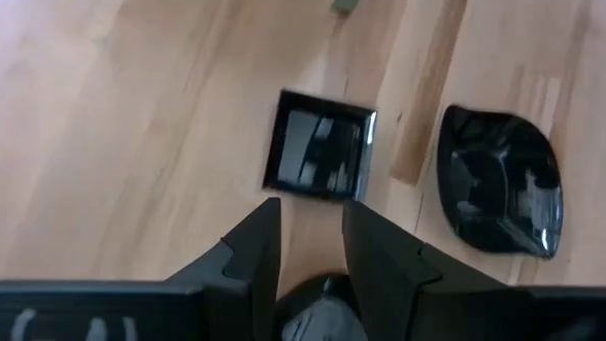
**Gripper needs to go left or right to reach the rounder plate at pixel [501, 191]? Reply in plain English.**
Right, judging by the image.

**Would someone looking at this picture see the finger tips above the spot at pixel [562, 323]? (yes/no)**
Yes.

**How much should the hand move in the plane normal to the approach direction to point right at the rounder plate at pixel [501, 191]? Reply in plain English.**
Go 13.0 centimeters to the right and 3.9 centimeters down.

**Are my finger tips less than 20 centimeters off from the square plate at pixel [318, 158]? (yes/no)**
yes

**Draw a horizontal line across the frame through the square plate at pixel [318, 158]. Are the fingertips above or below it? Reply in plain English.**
In the frame, the fingertips are below the square plate at pixel [318, 158].

